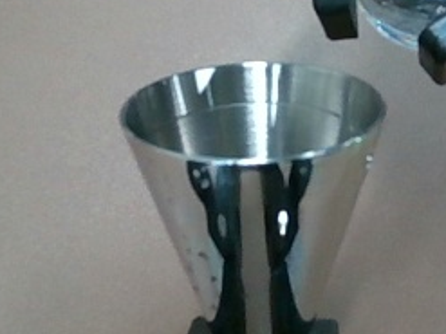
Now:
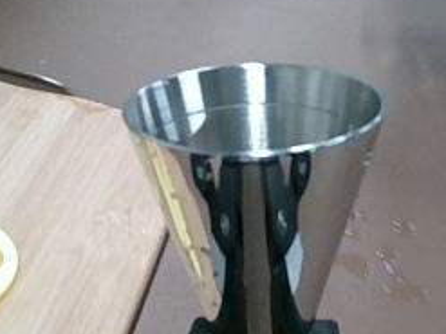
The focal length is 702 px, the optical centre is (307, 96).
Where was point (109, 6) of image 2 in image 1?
out of view
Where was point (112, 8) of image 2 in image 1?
out of view
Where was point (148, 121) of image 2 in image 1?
moved
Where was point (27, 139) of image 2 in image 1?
out of view
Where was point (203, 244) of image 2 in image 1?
moved
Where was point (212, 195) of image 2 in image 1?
on the gripper
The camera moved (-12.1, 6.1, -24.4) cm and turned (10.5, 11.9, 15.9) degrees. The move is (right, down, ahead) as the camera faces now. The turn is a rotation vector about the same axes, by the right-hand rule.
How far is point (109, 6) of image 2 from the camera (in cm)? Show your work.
In image 1: out of view, so can't triangulate
Estimated depth ≈ 56.5 cm
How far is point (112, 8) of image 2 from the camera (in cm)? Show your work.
In image 1: out of view, so can't triangulate
Estimated depth ≈ 56.7 cm
